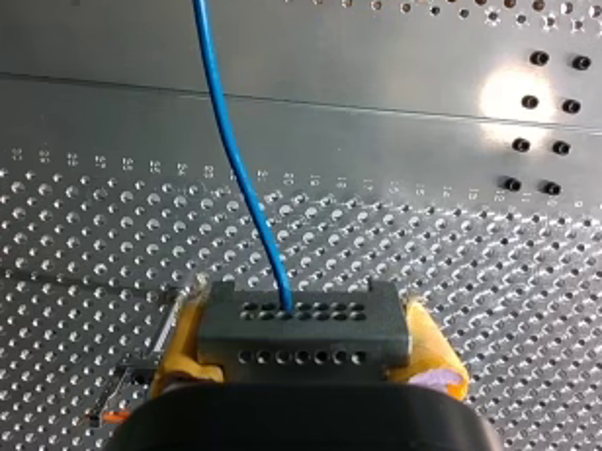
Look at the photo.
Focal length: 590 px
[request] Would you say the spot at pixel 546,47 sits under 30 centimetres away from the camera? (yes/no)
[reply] no
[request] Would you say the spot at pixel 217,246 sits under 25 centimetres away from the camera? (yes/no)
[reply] no
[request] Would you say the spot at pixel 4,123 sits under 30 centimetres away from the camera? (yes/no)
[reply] no
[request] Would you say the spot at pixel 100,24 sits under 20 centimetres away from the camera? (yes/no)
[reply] no
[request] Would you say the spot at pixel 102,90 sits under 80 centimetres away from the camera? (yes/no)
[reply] yes
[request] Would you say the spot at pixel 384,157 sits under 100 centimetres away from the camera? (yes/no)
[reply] yes
